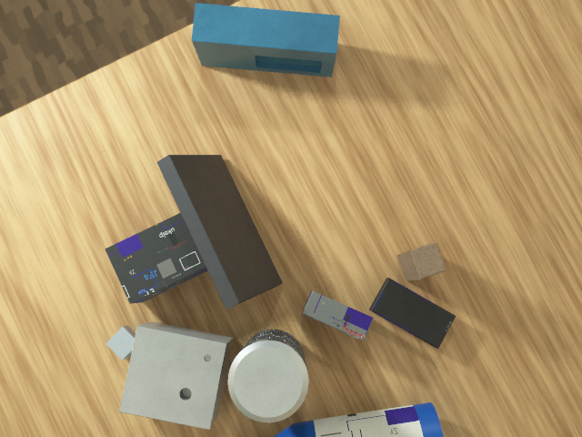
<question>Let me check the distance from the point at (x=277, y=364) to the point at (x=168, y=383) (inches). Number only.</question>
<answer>4.5</answer>
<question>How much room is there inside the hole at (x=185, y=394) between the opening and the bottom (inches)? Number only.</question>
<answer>0.6</answer>
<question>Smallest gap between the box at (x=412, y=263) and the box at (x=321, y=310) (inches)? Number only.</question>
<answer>1.7</answer>
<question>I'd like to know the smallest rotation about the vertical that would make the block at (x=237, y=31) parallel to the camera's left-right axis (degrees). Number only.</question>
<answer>5</answer>
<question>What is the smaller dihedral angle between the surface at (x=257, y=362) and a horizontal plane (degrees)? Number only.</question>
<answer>0</answer>
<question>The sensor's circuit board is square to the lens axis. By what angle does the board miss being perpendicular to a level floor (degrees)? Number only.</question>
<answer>84</answer>
